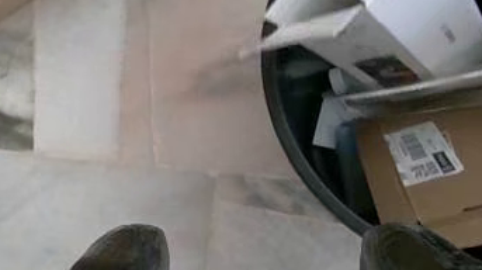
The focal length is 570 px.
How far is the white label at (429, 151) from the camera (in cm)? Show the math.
Real span ≈ 4.8 cm
Edge pixels: (395, 162), (450, 145)
Span in the image = sqrt((450 - 395)^2 + (162 - 145)^2) = 58 px
Depth = focal length * real span / span in the image = 570 * 4.8 / 58 = 47.2 cm
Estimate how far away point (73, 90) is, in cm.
70.5
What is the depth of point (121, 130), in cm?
69.2
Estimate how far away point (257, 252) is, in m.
0.651
